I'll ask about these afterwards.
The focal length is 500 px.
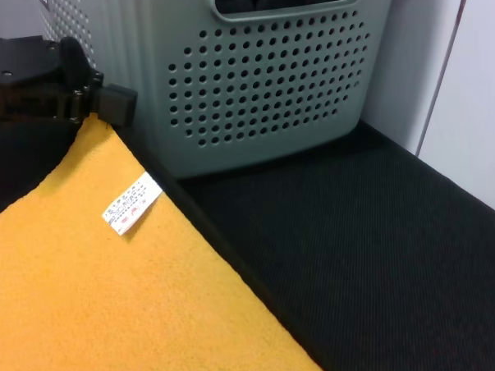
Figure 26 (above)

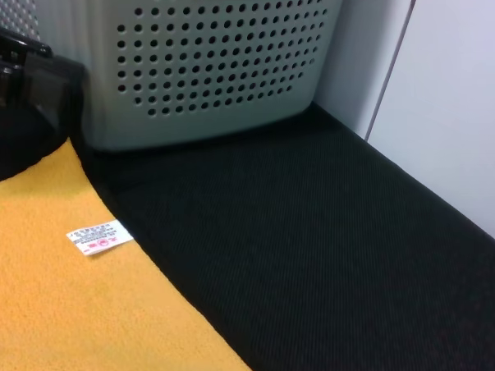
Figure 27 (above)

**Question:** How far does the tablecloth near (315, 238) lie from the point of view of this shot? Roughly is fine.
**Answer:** ~323 mm

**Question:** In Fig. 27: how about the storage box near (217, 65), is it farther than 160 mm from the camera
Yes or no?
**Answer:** yes

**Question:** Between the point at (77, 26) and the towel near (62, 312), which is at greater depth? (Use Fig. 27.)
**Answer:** the point at (77, 26)

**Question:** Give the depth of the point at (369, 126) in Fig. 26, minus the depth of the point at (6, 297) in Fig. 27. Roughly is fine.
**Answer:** 215 mm

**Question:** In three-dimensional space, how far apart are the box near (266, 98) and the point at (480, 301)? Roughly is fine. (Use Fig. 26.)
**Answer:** ~197 mm

